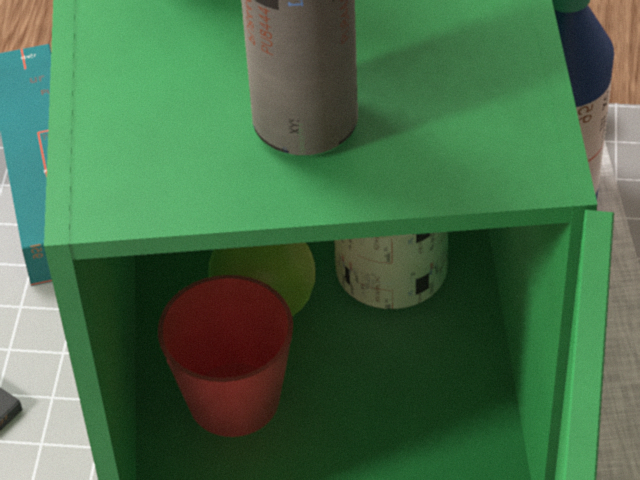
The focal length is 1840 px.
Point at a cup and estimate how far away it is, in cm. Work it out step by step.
Pixel: (226, 346)
Opposite edges: (202, 279), (268, 421)
Span in pixels = sqrt((268 - 202)**2 + (421 - 279)**2) = 157 px
Actual span ~ 9.9 cm
Distance from the camera = focal length * actual span / span in pixels = 1840 * 9.9 / 157 = 116.0 cm
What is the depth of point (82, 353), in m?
0.95
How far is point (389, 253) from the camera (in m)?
1.17
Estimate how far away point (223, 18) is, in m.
0.98
